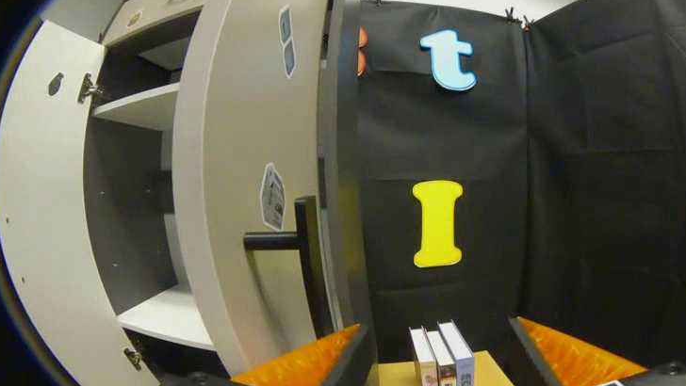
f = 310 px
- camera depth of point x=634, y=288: 46.4 centimetres
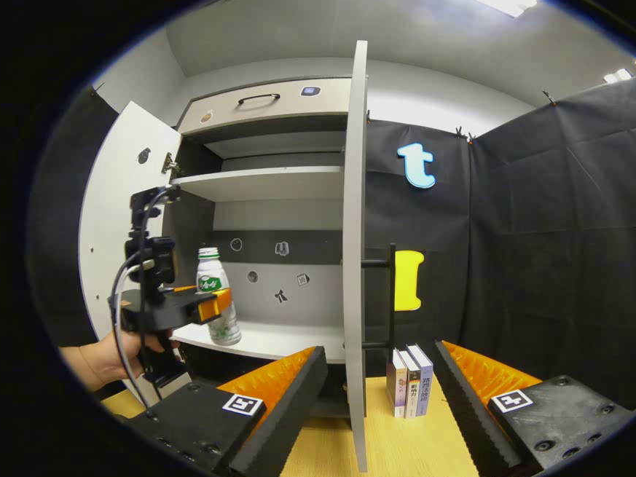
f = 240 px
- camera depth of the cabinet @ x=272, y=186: 61.4 centimetres
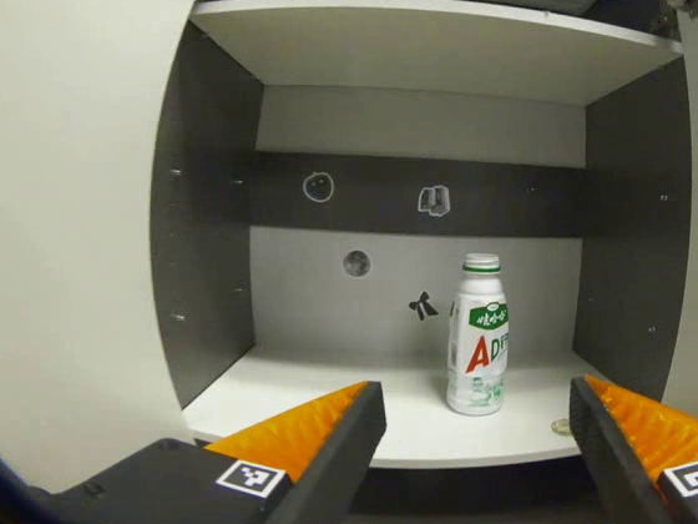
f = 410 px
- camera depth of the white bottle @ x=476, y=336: 39.5 centimetres
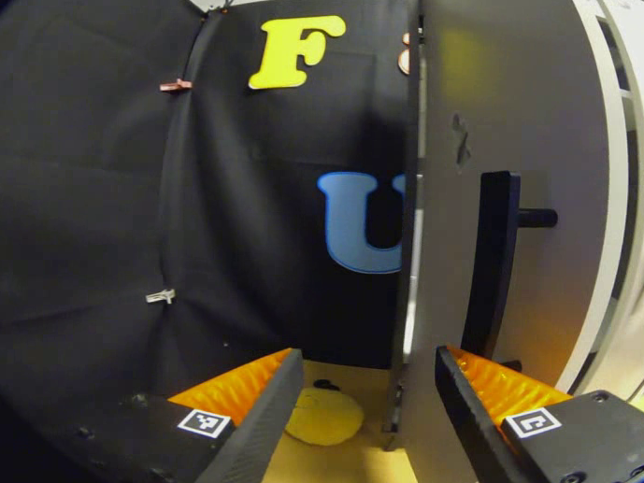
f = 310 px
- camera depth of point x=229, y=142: 84.4 centimetres
